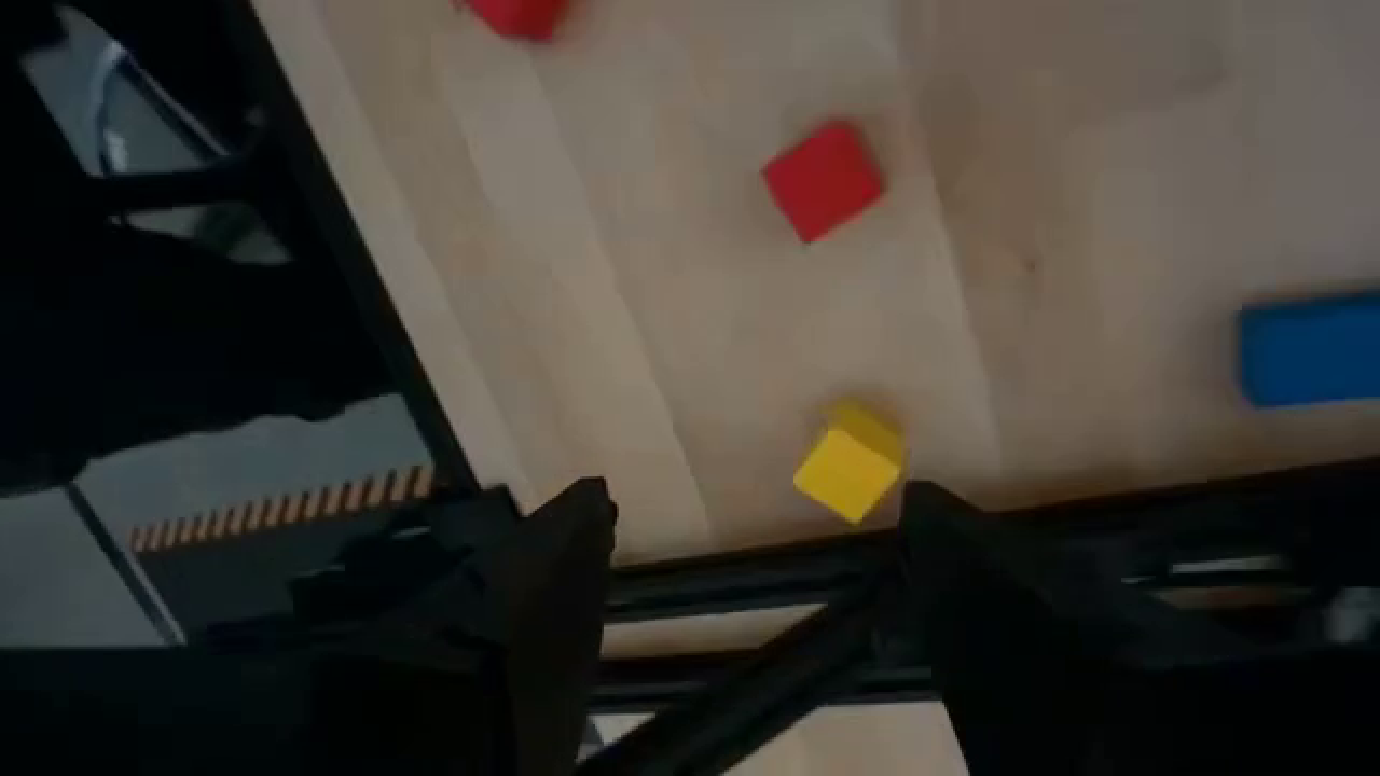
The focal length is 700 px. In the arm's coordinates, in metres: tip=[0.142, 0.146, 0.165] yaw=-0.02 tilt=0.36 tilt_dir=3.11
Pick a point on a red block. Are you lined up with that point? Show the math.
Red block: at (822, 175)
Spot straight below the gripper: (884, 289)
Gap right in the image ≈ -0.020 m
Gap up in the image ≈ 0.042 m
Image right, in the arm's axes = (cos(yaw), sin(yaw)) = (cos(-0.02), sin(-0.02)) = (1.000, -0.020)
Image up, in the arm's axes = (-sin(yaw), cos(yaw)) = (0.020, 1.000)
Move = gap right * image right + gap up * image up = -0.020 * (1.000, -0.020) + 0.042 * (0.020, 1.000) = (-0.019, 0.042) m
Target = tip + move = (0.142, 0.146) + (-0.019, 0.042) = (0.123, 0.188) m
Length of the move = sqrt((-0.019)^2 + 0.042^2) = 0.046 m
Lined up (within 0.02 m)? 0.046 >= 0.02, so no
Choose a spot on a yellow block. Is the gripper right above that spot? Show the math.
Yellow block: at (850, 470)
Spot straight below the gripper: (884, 289)
Gap right in the image ≈ -0.004 m
Gap up in the image ≈ -0.061 m
Image right, in the arm's axes = (cos(yaw), sin(yaw)) = (cos(-0.02), sin(-0.02)) = (1.000, -0.020)
Image up, in the arm's axes = (-sin(yaw), cos(yaw)) = (0.020, 1.000)
Move = gap right * image right + gap up * image up = -0.004 * (1.000, -0.020) + (-0.061) * (0.020, 1.000) = (-0.005, -0.061) m
Target = tip + move = (0.142, 0.146) + (-0.005, -0.061) = (0.137, 0.085) m
Length of the move = sqrt((-0.005)^2 + (-0.061)^2) = 0.061 m
Lined up (within 0.02 m)? 0.061 >= 0.02, so no
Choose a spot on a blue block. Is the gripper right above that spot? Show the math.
Blue block: at (1309, 341)
Spot straight below the gripper: (884, 289)
Gap right in the image ≈ 0.128 m
Gap up in the image ≈ -0.003 m
Image right, in the arm's axes = (cos(yaw), sin(yaw)) = (cos(-0.02), sin(-0.02)) = (1.000, -0.020)
Image up, in the arm's axes = (-sin(yaw), cos(yaw)) = (0.020, 1.000)
Move = gap right * image right + gap up * image up = 0.128 * (1.000, -0.020) + (-0.003) * (0.020, 1.000) = (0.128, -0.006) m
Target = tip + move = (0.142, 0.146) + (0.128, -0.006) = (0.270, 0.140) m
Length of the move = sqrt(0.128^2 + (-0.006)^2) = 0.128 m
Lined up (within 0.02 m)? 0.128 >= 0.02, so no
